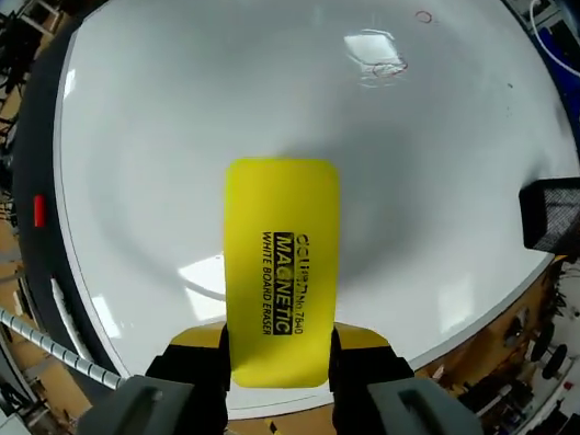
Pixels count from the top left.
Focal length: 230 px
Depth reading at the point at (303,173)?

Approximately 91 mm.

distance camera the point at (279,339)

Depth: 84 mm.

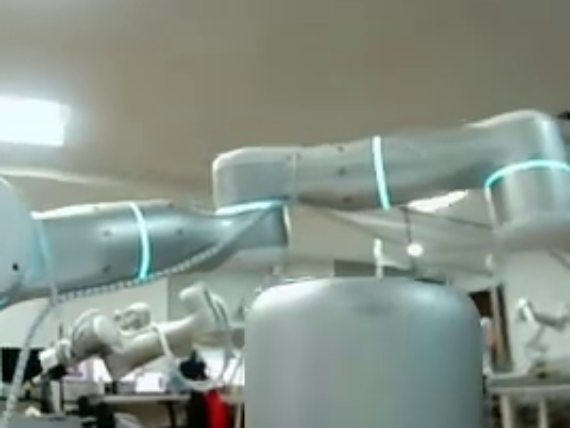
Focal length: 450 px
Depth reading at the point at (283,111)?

Approximately 3038 mm.

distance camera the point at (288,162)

Depth: 611 mm.

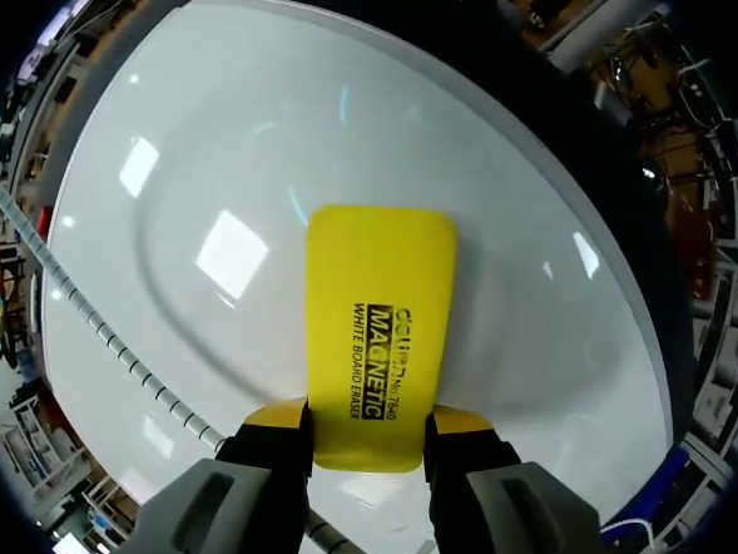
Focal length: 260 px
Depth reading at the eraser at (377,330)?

Approximately 81 mm.

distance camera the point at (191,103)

Depth: 108 mm.

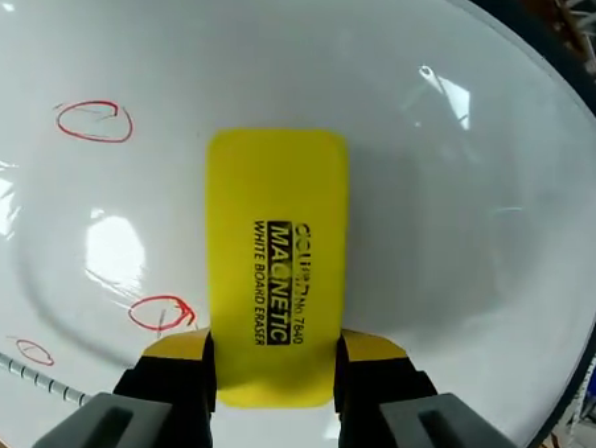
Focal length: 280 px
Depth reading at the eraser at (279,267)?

Approximately 87 mm.

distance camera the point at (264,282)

Depth: 86 mm.

